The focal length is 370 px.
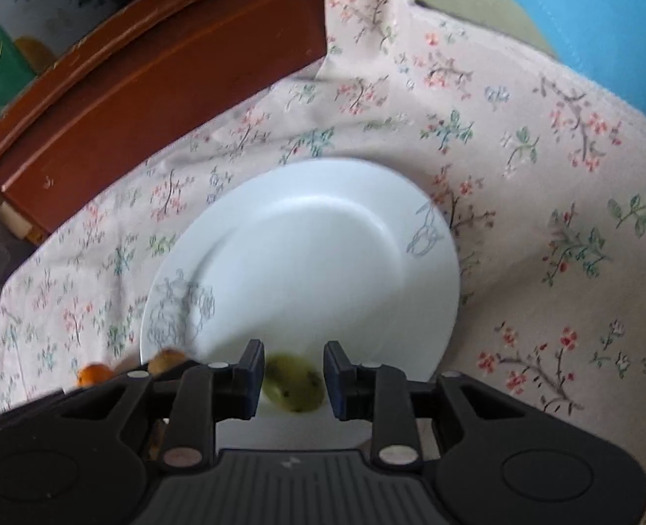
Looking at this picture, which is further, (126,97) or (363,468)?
(126,97)

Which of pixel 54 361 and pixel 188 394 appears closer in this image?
pixel 188 394

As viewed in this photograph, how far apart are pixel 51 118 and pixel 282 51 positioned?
242mm

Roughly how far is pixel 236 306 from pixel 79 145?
0.26m

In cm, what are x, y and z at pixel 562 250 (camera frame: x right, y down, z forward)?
(13.6, -0.7, 17.5)

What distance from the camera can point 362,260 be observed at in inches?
8.36

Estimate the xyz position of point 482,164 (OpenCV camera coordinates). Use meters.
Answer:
(0.108, -0.065, 0.225)

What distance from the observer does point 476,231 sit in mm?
205

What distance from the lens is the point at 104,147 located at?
322mm

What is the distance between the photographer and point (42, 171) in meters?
0.31

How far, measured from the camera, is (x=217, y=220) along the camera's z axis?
27.0 centimetres

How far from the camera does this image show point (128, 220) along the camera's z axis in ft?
1.08

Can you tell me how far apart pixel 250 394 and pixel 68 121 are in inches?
13.64

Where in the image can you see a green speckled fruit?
(293, 389)

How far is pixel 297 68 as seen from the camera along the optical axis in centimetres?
34.1

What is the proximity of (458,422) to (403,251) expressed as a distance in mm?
141

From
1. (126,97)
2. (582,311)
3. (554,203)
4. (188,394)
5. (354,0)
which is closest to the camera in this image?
(188,394)

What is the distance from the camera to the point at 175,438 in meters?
0.06
